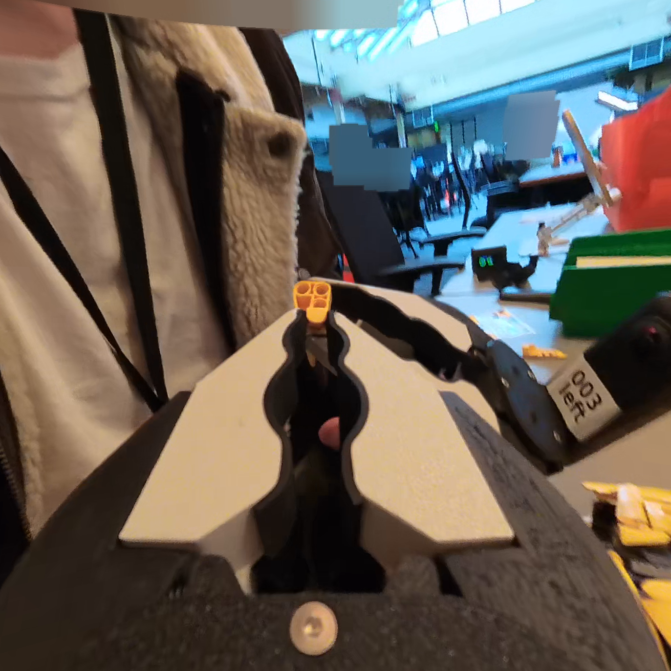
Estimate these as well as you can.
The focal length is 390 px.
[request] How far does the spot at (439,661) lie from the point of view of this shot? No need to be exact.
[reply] 4 cm
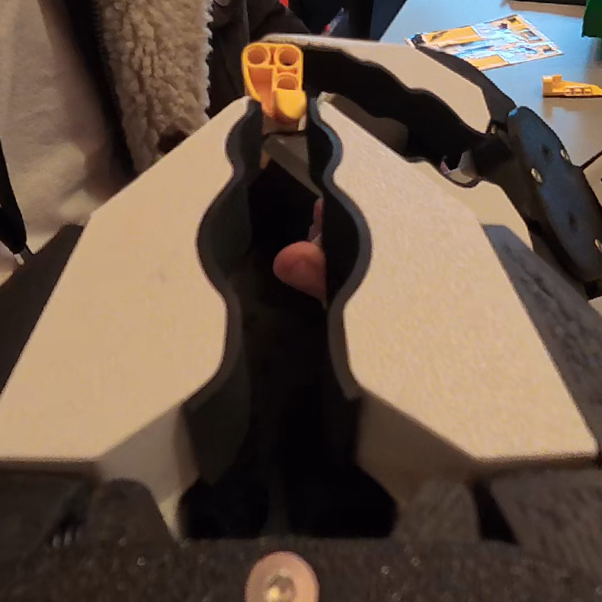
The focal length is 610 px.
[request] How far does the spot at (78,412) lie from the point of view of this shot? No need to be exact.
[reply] 7 cm
